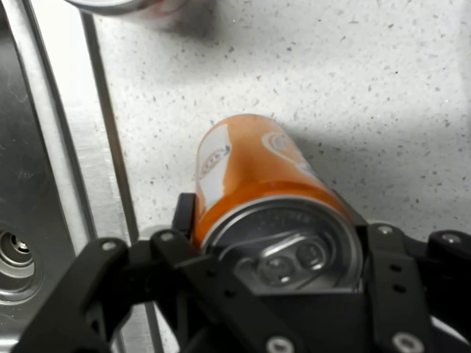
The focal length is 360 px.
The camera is 20.9 cm above the countertop.
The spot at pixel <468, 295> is 10.8 cm above the countertop.
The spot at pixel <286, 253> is 9.5 cm above the countertop.
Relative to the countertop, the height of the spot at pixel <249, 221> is 9.6 cm.
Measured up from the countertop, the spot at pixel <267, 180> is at 8.8 cm.
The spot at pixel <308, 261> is 9.4 cm above the countertop.
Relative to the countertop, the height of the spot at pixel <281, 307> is 13.3 cm.
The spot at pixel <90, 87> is 0.0 cm above the countertop.
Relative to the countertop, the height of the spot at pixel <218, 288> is 13.4 cm.
